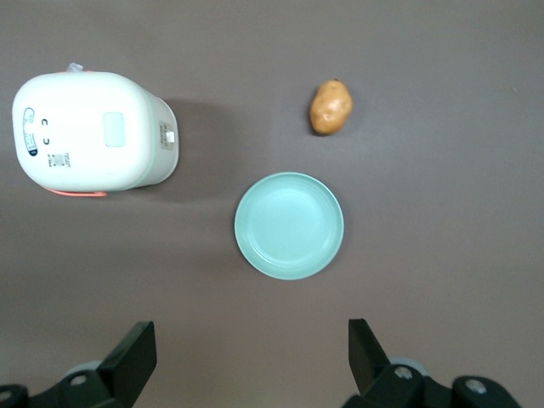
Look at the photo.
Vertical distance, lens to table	611 mm.
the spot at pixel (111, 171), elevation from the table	177 mm.
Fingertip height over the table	463 mm.
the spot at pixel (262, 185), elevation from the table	17 mm.
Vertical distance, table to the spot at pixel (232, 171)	0 mm.
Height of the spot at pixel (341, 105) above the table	53 mm.
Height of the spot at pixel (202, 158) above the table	0 mm.
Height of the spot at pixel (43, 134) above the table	182 mm.
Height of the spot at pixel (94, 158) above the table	181 mm.
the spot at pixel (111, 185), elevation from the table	163 mm.
